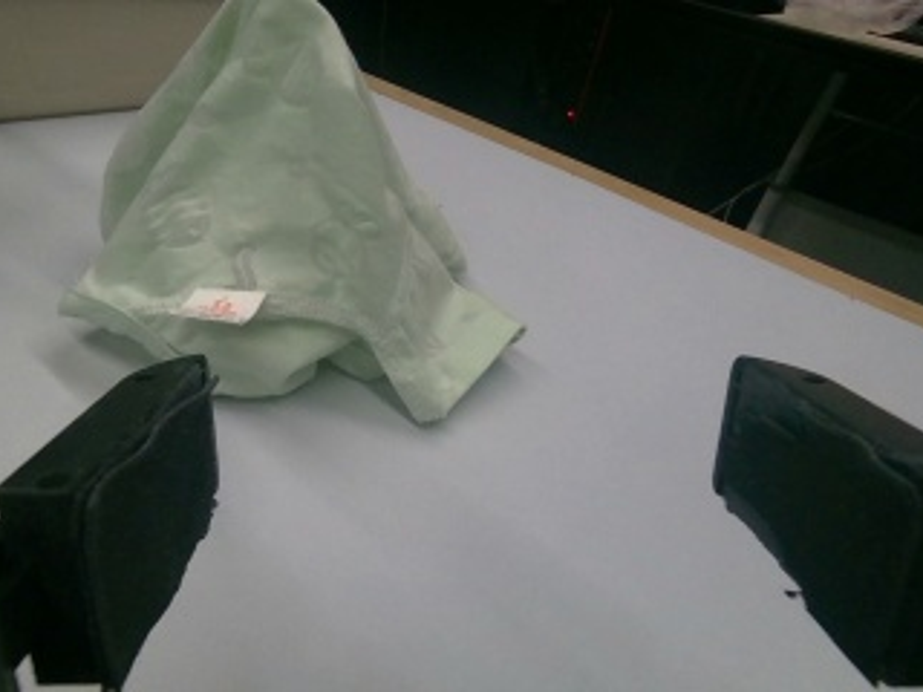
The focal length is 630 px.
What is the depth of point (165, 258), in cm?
20.4
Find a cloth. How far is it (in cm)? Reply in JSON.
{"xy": [278, 217], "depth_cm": 20.2}
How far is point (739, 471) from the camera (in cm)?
9.3
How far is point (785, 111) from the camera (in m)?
1.49
